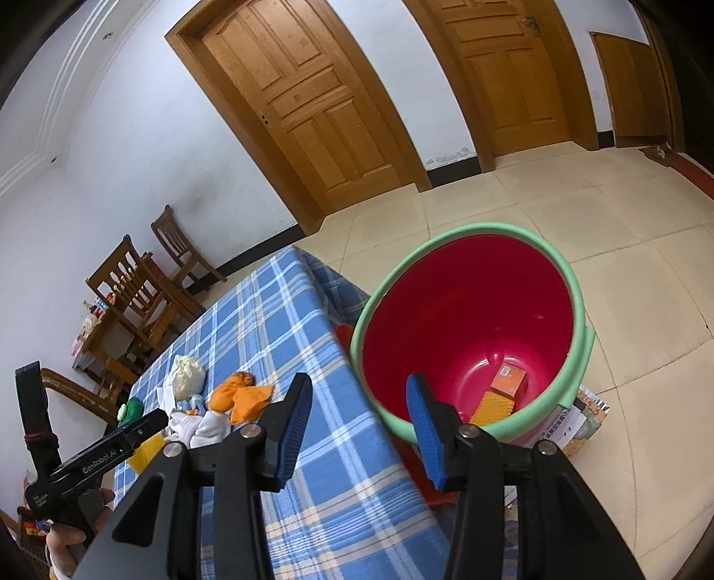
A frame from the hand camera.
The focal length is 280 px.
Q: How long would a straight line from the point at (529, 106) to the point at (236, 227) be? Use centimetres. Reply in plain English.
A: Roughly 242.5 centimeters.
Q: What depth would a depth sensor at the camera report for the point at (296, 101)? Use centimetres. Reply in plain English.
A: Close to 143.3 centimeters.
Q: i need the depth for the point at (365, 408)
Use centimetres. Reply in plain English.
A: It's about 19.9 centimeters away.
